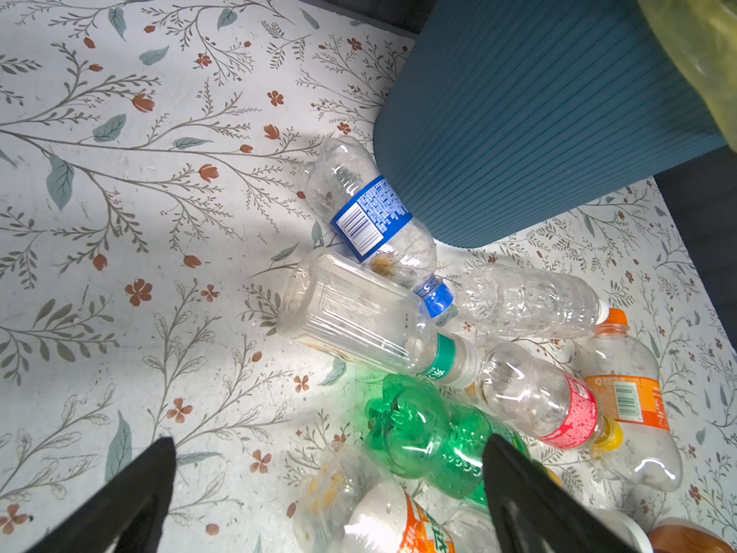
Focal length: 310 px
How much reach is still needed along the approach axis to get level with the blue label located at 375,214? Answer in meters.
That'd be 0.170 meters.

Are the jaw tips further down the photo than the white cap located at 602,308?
Yes.

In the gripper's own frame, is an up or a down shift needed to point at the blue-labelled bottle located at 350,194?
Move the gripper up.

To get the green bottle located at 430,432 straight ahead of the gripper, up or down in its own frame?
You'd move down.

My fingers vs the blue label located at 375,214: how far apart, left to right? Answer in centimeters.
Probably 3.9 centimeters to the right.

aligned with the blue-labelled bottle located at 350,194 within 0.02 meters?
No.

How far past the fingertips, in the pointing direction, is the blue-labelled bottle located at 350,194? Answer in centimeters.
About 17.7 centimeters.

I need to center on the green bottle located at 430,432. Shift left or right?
That's right.

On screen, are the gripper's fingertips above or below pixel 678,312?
In the camera image, the gripper's fingertips are below pixel 678,312.

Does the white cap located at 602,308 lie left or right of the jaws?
Going by the photo, right.

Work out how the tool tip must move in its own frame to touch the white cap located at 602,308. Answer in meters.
The gripper should go 0.290 meters to the right, 0.085 meters down and 0.211 meters forward.

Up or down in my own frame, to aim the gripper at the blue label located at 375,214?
Shift up.

